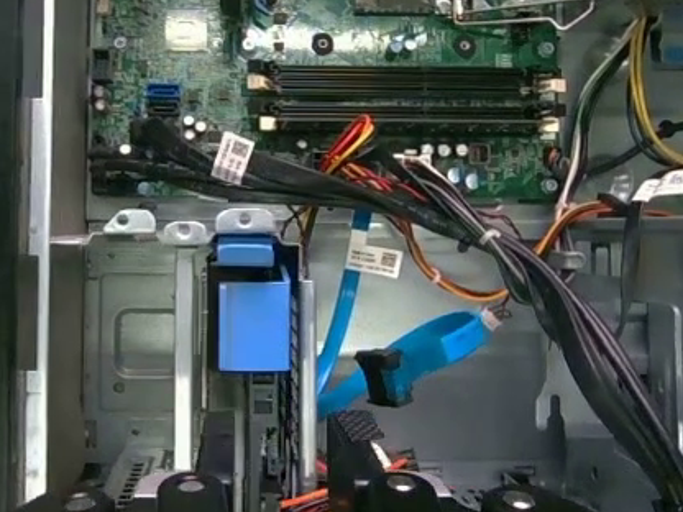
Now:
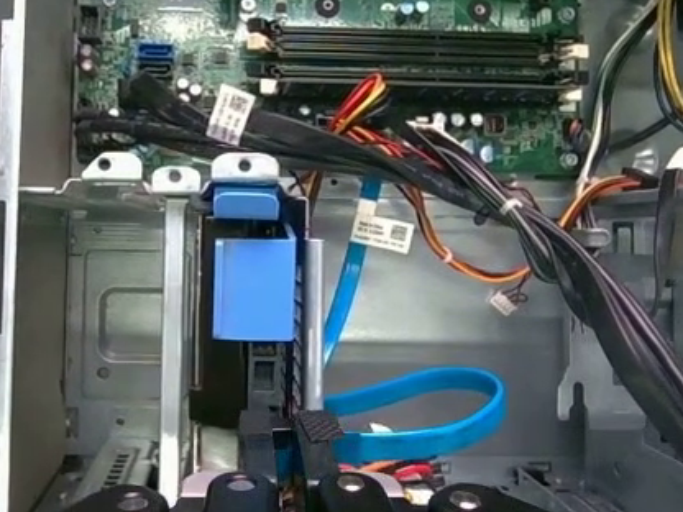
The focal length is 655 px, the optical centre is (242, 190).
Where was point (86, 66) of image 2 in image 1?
[99, 106]
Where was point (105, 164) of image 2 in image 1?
[124, 220]
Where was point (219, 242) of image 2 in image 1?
[222, 285]
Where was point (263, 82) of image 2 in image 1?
[263, 120]
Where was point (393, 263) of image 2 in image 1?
[385, 283]
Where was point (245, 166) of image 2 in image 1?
[245, 219]
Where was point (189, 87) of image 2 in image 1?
[195, 124]
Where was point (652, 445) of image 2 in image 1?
[623, 453]
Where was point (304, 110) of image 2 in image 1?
[301, 144]
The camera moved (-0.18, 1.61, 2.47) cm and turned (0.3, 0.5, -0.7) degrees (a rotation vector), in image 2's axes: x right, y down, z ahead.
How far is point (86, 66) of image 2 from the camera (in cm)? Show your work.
Same point in image 1: (99, 106)
Lens distortion: small
With the camera's turn undone = (99, 106) rotated by (-0.3, -0.5, 0.7) degrees = (94, 108)
Disparity in y = 108 − 66 = 42 px
Pixels from centre = 108 − 190 = -82 px
Depth = (focal length × move down − pixels from centre × move ahead) / disparity = (655 × 1.61 − (-82) × 2.47) / 42 = (1054.55 − (-202.54)) / 42 = 1257.09 / 42 = 29.9 cm
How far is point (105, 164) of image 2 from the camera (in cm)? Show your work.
Same point in image 1: (124, 220)
Lens distortion: small
With the camera's turn undone = (124, 220) rotated by (-0.3, -0.5, 0.7) degrees = (118, 222)
Disparity in y = 222 − 164 = 58 px
Pixels from centre = 222 − 190 = 32 px
Depth = (focal length × move down − pixels from centre × move ahead) / disparity = (655 × 1.61 − 32 × 2.47) / 58 = (1054.55 − 79.04) / 58 = 975.51 / 58 = 16.8 cm
